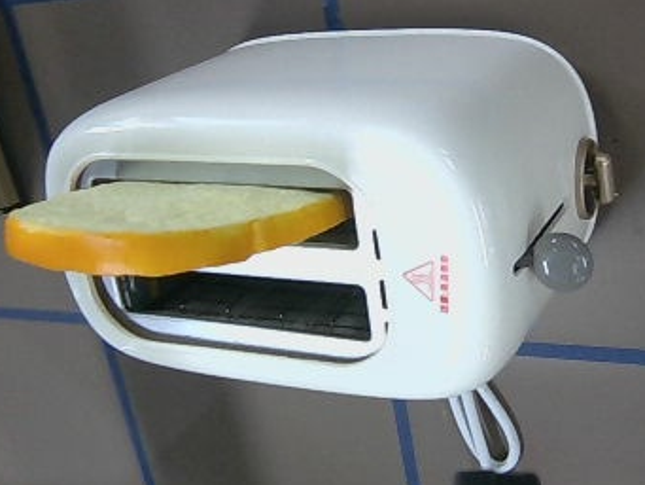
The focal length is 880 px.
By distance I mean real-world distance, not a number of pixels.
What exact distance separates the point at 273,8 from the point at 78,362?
34.9cm

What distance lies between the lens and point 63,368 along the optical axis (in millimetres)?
732

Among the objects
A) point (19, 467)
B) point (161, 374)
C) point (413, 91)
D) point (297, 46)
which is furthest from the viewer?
point (19, 467)

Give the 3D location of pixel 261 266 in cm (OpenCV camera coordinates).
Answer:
(-2.5, 1.0, 37.7)

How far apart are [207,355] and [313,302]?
0.053 metres

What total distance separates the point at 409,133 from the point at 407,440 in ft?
1.051

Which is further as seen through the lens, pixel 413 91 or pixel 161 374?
pixel 161 374

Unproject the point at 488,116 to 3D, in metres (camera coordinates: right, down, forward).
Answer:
(0.067, -0.051, 0.348)

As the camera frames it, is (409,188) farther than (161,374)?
No

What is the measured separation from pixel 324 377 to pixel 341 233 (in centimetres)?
6.4

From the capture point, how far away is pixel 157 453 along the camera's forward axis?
72.1cm

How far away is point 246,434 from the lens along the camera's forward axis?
66.4 centimetres

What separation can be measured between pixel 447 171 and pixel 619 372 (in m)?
0.238

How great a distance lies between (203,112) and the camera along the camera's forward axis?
369 mm

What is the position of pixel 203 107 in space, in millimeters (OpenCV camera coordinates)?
(-49, -57, 375)

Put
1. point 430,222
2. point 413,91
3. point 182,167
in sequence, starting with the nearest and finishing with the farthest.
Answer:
point 430,222 < point 413,91 < point 182,167

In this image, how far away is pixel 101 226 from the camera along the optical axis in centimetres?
30.8

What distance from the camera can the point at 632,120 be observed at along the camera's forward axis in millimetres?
434

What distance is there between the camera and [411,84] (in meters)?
0.362

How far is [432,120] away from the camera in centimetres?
33.1

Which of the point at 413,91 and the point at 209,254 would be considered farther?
the point at 413,91

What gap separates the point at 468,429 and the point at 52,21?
0.375 meters

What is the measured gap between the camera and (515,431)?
54.7 centimetres
